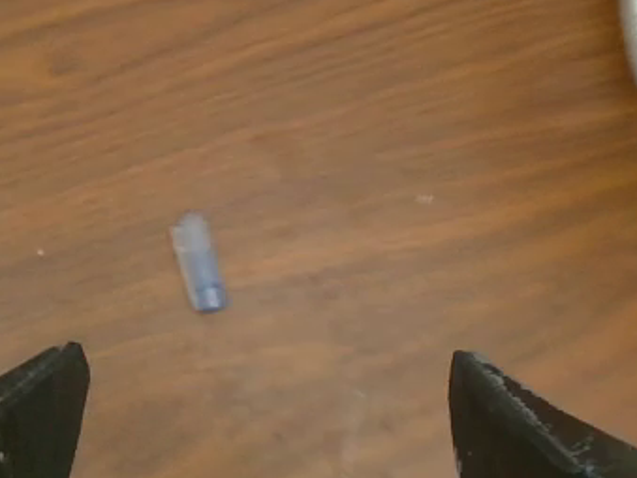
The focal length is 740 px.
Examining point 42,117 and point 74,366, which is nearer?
point 74,366

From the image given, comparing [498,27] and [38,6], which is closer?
[38,6]

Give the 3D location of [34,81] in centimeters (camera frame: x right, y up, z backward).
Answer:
(-12.9, 7.1, -32.9)

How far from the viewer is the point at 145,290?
12.69 inches

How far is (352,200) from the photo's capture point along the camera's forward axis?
35.2 centimetres

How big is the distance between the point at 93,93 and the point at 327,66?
0.113m

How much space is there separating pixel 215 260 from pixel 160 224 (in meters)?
0.030

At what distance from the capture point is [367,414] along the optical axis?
1.094 ft

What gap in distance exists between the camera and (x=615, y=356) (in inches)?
14.42

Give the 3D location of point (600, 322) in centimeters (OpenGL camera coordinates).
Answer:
(14.1, -4.2, -36.8)

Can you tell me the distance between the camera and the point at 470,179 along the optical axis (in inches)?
14.46

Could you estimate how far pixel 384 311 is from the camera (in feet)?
1.130

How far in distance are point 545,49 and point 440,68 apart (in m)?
0.062

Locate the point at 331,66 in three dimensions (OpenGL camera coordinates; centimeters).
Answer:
(0.6, 8.5, -36.3)

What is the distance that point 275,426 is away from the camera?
12.73 inches

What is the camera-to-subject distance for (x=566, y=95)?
0.389 metres

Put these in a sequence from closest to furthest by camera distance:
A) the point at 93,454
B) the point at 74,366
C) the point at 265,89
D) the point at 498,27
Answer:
the point at 74,366, the point at 93,454, the point at 265,89, the point at 498,27

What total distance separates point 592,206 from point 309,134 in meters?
0.152

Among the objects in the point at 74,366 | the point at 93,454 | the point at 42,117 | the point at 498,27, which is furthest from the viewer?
the point at 498,27

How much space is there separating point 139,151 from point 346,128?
0.099 m

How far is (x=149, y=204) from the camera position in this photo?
1.082 feet

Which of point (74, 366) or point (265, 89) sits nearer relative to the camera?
point (74, 366)

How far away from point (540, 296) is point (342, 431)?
0.119 meters
